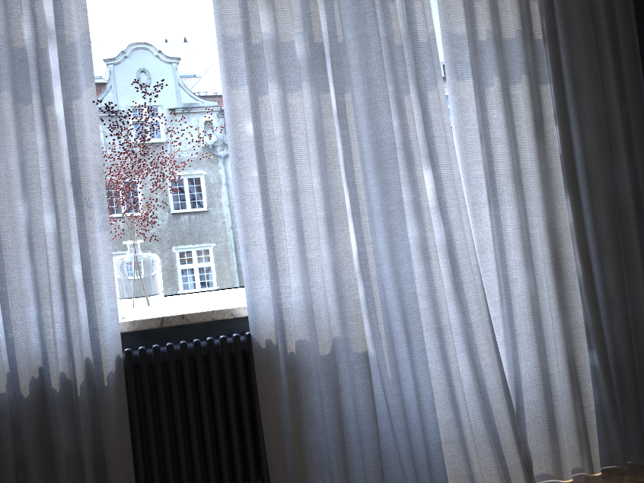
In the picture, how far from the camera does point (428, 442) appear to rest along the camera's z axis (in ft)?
8.00

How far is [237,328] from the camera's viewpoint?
255cm

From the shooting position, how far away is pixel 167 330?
2480 mm

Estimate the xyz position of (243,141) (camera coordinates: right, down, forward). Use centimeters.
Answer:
(-28, -36, 243)

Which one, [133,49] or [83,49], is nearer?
[83,49]

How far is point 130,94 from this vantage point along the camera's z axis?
274 centimetres

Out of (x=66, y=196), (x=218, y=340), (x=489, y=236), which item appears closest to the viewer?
(x=66, y=196)

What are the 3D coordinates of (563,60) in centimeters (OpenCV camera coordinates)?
(100, -75, 278)

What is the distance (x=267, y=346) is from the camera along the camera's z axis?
7.83 ft

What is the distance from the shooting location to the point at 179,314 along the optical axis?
96.4 inches

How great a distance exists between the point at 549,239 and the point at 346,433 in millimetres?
1131

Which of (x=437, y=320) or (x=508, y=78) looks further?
(x=508, y=78)

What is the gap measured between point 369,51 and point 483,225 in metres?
0.80

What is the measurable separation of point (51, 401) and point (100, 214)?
0.63 m

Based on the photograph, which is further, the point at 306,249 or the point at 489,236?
the point at 489,236

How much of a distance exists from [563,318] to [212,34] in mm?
1854

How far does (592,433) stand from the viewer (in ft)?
8.64

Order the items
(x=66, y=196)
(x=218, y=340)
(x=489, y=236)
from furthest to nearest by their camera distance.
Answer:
(x=489, y=236)
(x=218, y=340)
(x=66, y=196)

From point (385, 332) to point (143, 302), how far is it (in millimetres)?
880

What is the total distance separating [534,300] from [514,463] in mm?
630

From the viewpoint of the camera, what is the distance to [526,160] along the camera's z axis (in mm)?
2680

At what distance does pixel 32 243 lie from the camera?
7.21 ft

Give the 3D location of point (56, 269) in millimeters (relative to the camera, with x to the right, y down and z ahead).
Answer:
(-866, 93, 2232)
